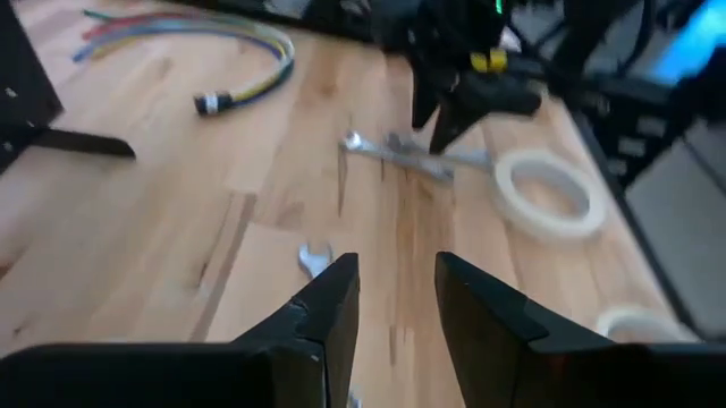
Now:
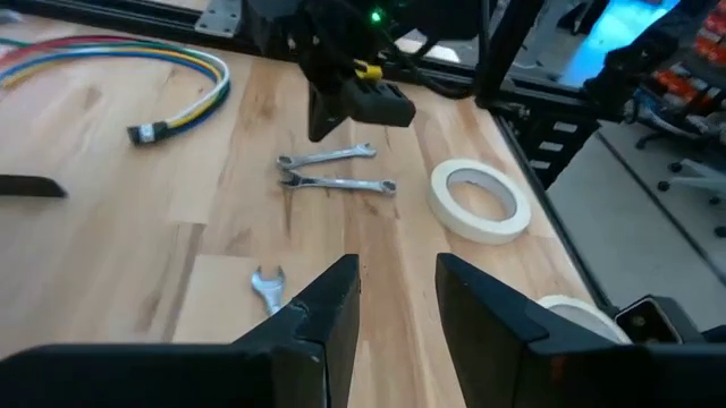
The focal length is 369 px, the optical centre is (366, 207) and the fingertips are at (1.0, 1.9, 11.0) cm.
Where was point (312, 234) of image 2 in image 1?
[364, 214]
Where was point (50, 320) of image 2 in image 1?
[107, 274]
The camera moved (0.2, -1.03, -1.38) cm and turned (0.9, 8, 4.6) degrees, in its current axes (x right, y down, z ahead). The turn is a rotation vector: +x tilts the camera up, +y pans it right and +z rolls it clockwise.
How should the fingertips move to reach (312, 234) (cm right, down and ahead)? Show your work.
In image 1: (364, 214)
Lens distortion: small, but the shift is too small to rely on once the turn is undone
Estimated depth ≈ 32.9 cm
Right of the camera = (x − centre x) × depth / focal length = (312 − 366) × 32.9 / 369 = -4.8 cm
Down from the camera = (y − centre y) × depth / focal length = (234 − 207) × 32.9 / 369 = 2.4 cm
From the fingertips = (right, down, depth) − fingertips = (-4.8, 2.4, 32.9) − (1.0, 1.9, 11.0) = (-5.8, 0.5, 21.9) cm
If I closed now, would that point be between the fingertips? no
